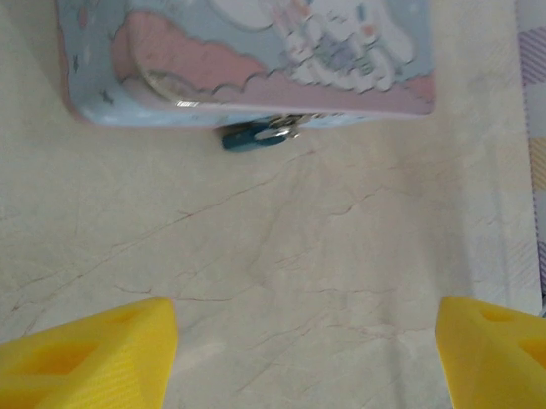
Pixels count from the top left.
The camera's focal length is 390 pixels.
fingers -> the padlock at pixel 251,136: lateral, vertical, depth?
Left by 26 millimeters / up by 2 millimeters / forward by 115 millimeters.
